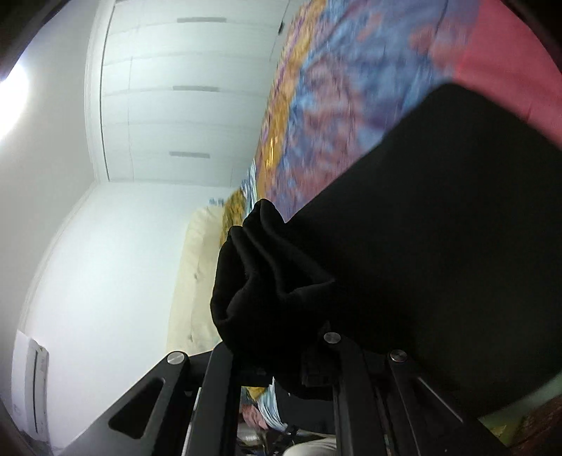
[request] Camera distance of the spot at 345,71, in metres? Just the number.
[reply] 0.332
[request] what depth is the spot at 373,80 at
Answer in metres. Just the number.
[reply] 0.255
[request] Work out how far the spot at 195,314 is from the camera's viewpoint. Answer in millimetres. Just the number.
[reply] 1212
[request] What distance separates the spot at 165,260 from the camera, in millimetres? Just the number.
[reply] 1525
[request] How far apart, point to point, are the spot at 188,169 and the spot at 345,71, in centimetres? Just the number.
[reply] 207.6
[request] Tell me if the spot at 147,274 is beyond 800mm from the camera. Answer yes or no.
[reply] yes
